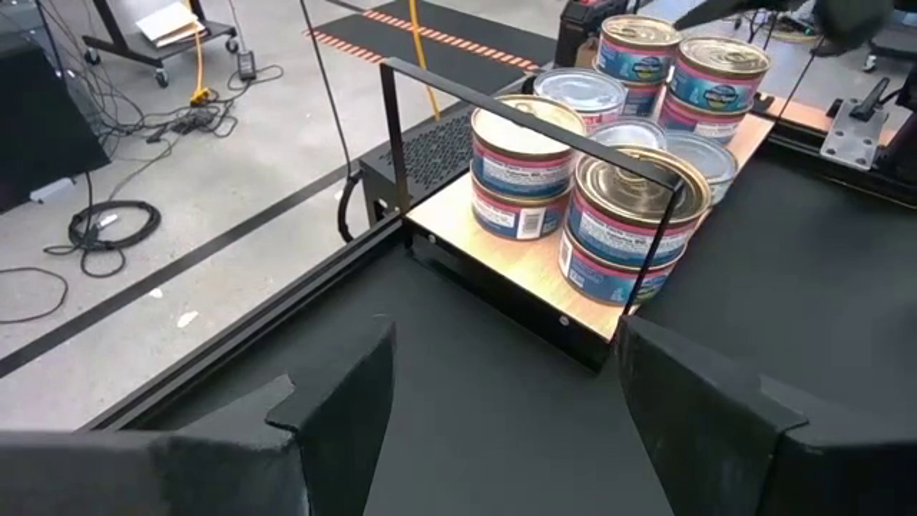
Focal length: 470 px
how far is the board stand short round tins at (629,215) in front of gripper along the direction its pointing 171 mm
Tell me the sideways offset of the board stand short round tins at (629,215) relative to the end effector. right by 88 mm
